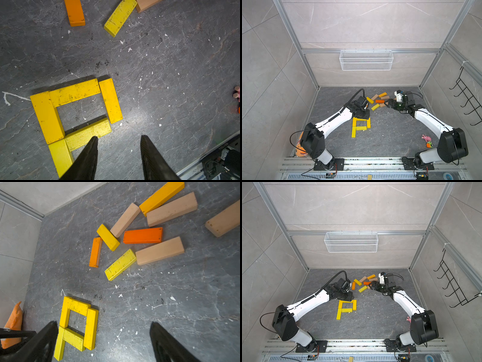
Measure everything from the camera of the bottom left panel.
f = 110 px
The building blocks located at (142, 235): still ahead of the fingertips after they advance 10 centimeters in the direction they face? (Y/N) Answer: Y
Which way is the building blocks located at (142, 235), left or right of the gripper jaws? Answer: Confirmed: right.
